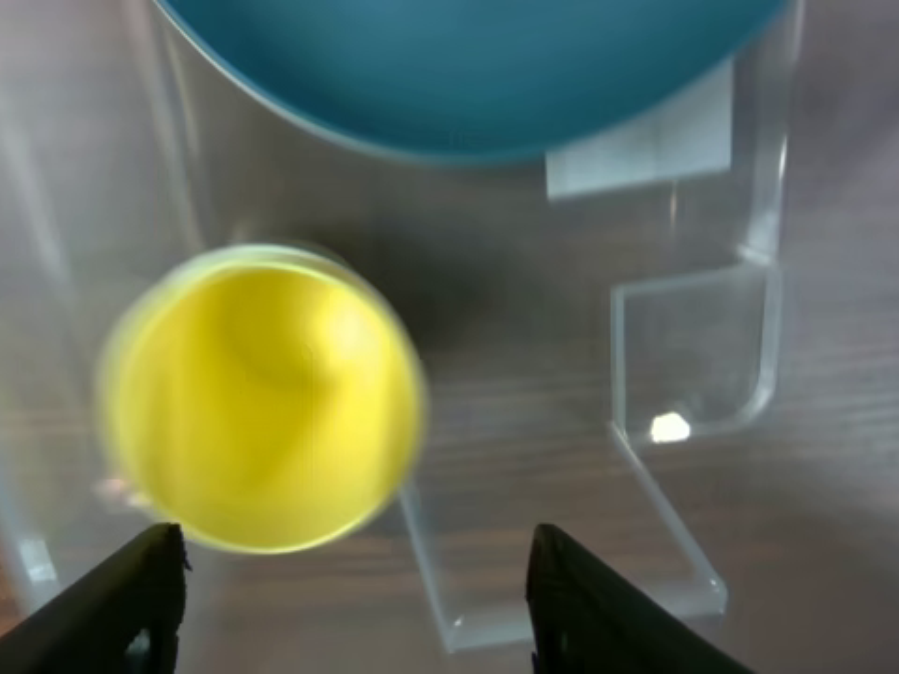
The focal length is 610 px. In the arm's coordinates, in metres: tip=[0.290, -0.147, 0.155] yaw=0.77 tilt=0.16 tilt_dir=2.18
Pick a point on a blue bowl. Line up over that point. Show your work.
Blue bowl: pixel (437, 81)
Going straight down, the gripper lands at: (351, 302)
Gap right in the image ≈ 0.029 m
Gap up in the image ≈ 0.083 m
Image right, in the arm's axes = (cos(yaw), sin(yaw)) = (cos(0.77), sin(0.77)) = (0.718, 0.696)
Image up, in the arm's axes = (-sin(yaw), cos(yaw)) = (-0.696, 0.718)
Move = gap right · image right + gap up · image up = 0.029 · (0.718, 0.696) + 0.083 · (-0.696, 0.718) = (-0.037, 0.080) m
Target = tip + move = (0.290, -0.147) + (-0.037, 0.080) = (0.253, -0.067) m
Distance to move = √((-0.037)² + 0.080²) = 0.088 m
Lined up before moving (within 0.02 m)? 0.088 ≥ 0.02, so no
